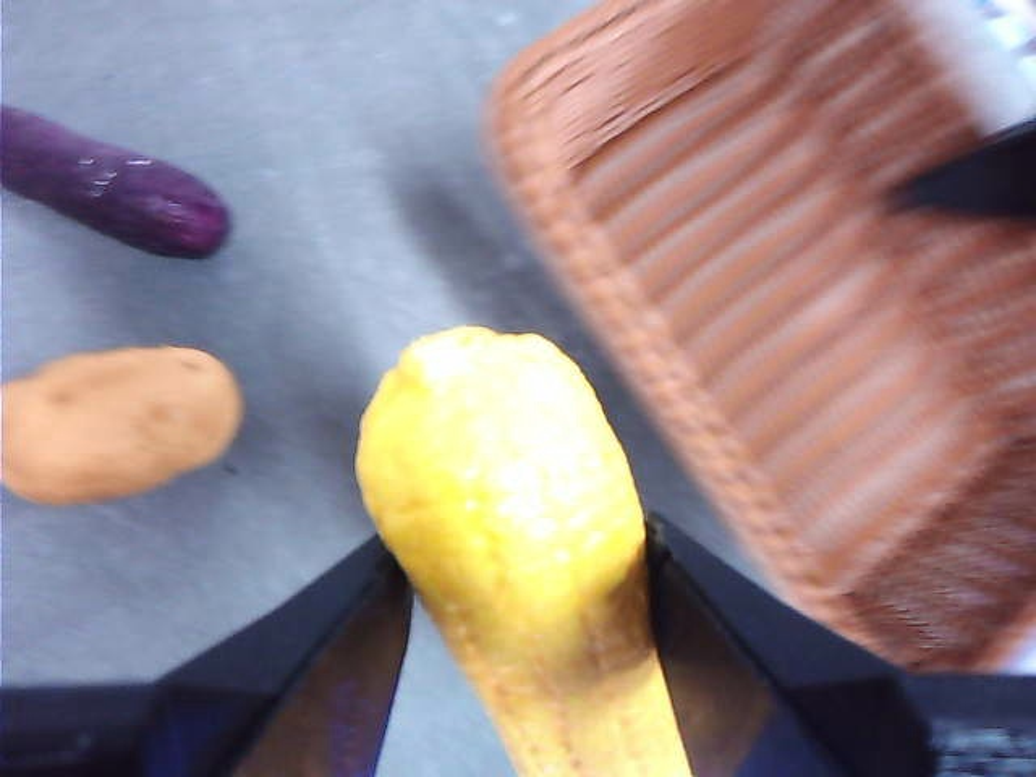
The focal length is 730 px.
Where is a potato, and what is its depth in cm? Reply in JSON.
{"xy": [118, 423], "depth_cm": 28.2}
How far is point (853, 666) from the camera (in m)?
0.102
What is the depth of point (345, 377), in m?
0.378
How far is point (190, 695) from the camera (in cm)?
8.9
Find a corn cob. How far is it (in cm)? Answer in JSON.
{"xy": [504, 504], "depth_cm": 12.1}
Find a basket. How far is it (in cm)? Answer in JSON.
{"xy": [777, 374], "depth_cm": 39.2}
